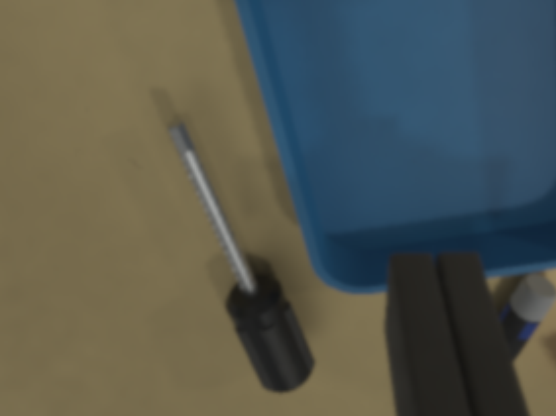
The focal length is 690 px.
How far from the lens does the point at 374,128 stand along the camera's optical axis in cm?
23.2

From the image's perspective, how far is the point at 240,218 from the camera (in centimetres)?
26.4

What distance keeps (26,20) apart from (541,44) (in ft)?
0.535

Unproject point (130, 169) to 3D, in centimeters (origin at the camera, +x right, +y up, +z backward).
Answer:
(-5.3, 1.4, -25.3)

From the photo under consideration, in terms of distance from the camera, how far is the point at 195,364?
12.48 inches

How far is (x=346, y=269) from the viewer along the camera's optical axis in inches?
10.08

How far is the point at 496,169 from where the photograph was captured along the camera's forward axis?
0.784ft

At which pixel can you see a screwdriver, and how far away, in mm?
[252, 295], 267 mm

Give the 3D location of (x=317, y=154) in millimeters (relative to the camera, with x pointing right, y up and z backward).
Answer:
(14, 19, -240)

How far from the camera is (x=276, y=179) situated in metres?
0.251

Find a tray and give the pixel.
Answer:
(443, 59)

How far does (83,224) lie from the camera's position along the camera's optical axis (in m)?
0.270

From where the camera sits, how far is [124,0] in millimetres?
213
